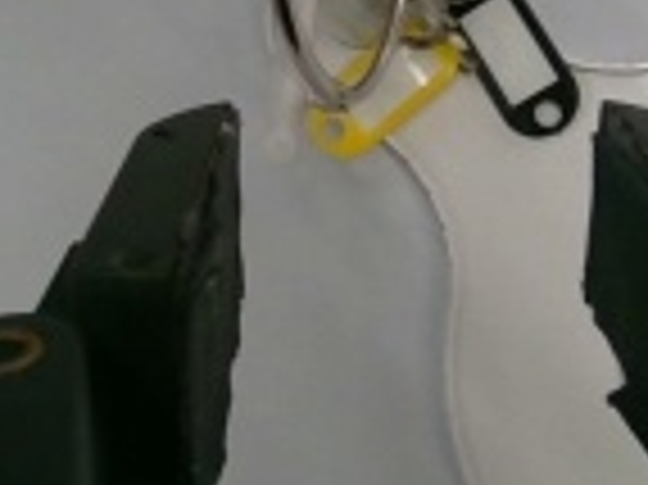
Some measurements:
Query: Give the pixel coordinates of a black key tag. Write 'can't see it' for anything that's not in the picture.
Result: (509,61)
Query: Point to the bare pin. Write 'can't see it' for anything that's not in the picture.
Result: can't see it
